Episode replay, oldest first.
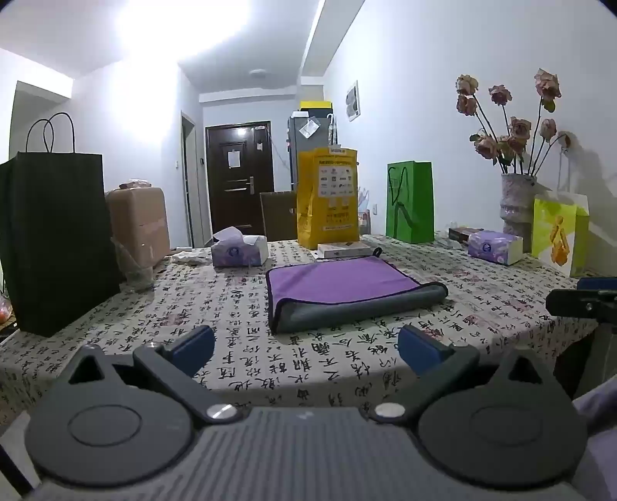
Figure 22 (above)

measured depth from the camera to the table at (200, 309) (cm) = 48.5
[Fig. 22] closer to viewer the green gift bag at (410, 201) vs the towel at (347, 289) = towel
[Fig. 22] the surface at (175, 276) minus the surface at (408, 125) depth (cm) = -87.6
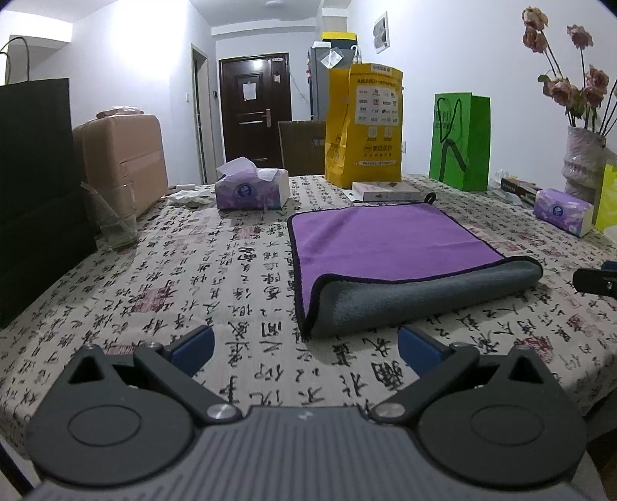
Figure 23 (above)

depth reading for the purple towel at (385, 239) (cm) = 39.9
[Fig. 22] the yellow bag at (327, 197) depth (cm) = 83.9
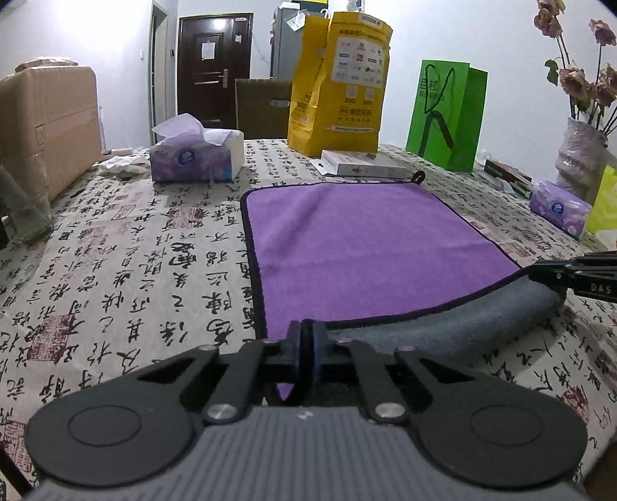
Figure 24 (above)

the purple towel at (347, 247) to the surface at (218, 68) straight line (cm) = 468.1
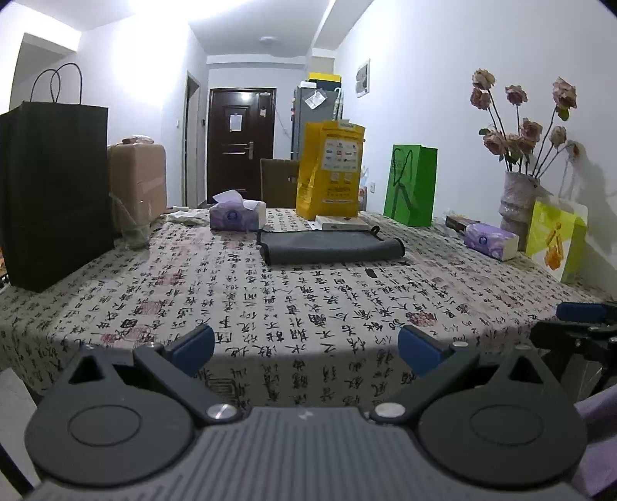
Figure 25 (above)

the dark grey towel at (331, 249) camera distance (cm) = 55.4
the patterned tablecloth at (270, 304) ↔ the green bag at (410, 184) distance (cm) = 69.2
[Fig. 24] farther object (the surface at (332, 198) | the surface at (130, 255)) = surface at (332, 198)
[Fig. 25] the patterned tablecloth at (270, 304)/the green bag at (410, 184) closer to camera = patterned tablecloth
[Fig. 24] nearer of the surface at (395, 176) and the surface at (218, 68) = surface at (395, 176)
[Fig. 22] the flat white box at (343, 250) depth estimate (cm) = 77.0
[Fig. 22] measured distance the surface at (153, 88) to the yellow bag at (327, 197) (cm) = 295.1
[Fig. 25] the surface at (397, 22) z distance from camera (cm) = 150.6
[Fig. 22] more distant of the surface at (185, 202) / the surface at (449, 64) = surface at (185, 202)
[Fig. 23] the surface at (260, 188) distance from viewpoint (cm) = 53.0
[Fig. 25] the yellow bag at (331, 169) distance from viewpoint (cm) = 81.9
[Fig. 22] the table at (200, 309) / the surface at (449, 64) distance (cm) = 142.3
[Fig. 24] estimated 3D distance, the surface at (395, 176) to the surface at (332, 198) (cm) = 18.3
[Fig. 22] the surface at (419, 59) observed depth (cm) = 123.8
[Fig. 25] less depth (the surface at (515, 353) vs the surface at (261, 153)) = surface at (515, 353)
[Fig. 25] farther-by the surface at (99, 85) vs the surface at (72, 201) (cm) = 154.7
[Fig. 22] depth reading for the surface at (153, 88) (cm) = 246.5
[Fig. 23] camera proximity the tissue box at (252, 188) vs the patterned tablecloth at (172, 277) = patterned tablecloth
